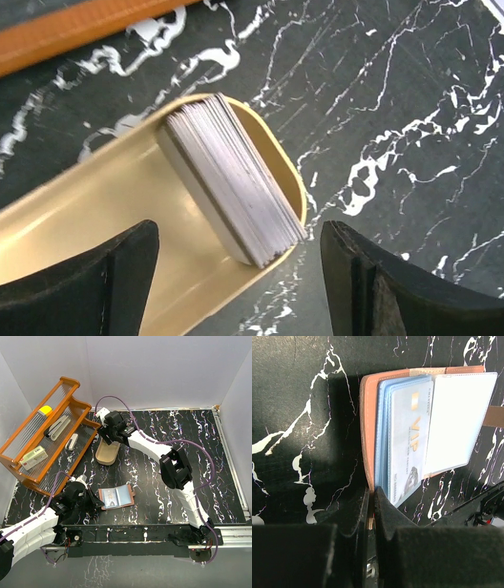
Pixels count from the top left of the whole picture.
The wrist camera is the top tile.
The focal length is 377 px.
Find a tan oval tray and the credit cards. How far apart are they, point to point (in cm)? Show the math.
Tan oval tray: at (68, 209), depth ≈ 21.4 cm
Credit cards: at (233, 180), depth ≈ 18.2 cm
Difference in the image plane ≈ 9.9 cm
Depth difference = 21.4 − 18.2 = 3.2 cm
Straight-line distance = √(difference in the image plane² + depth difference²) = √(9.9² + 3.2²) = 10.4 cm
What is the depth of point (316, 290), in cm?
25.6
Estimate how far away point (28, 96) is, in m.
0.21
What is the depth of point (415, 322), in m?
0.07
